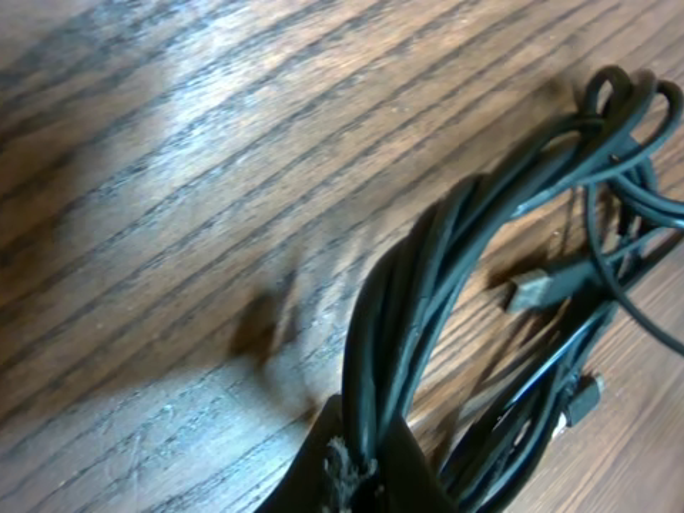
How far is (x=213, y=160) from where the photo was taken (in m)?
0.087

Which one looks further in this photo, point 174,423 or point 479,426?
point 479,426

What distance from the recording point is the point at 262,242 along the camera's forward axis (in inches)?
3.83

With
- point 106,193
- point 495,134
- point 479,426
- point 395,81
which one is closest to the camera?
point 106,193

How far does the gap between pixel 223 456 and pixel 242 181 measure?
63mm

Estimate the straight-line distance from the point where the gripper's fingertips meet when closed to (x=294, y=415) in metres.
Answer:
0.027

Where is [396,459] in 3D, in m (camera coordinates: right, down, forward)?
(0.008, 0.029, 0.066)

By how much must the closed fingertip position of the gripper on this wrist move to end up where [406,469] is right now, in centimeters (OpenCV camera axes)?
(0.4, -0.4, -3.1)

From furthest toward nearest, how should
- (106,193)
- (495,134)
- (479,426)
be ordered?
(479,426) → (495,134) → (106,193)

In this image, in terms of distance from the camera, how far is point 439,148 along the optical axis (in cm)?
11.4

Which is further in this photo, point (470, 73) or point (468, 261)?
point (470, 73)

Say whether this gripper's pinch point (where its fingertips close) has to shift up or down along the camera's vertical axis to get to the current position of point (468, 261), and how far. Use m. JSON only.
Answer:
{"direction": "up", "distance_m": 0.033}

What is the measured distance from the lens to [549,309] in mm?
161

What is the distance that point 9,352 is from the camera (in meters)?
0.080

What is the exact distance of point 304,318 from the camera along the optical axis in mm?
108

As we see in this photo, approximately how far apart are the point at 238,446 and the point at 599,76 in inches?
5.56

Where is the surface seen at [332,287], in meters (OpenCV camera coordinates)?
(-0.002, 0.007, 0.109)

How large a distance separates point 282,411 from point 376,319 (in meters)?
0.043

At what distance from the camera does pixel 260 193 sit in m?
0.093

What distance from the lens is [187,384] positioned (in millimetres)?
98

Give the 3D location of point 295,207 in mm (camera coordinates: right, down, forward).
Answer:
(-10, -10, 99)

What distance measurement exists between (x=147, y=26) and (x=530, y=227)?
11.5 cm

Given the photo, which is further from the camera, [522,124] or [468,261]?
[522,124]

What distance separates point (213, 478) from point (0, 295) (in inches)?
2.37

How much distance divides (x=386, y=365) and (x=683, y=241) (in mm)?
194

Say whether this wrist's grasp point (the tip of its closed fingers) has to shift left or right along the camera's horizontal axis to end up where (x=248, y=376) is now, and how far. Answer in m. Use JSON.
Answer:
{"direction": "left", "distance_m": 0.026}

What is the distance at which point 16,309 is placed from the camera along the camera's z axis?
7.8 centimetres
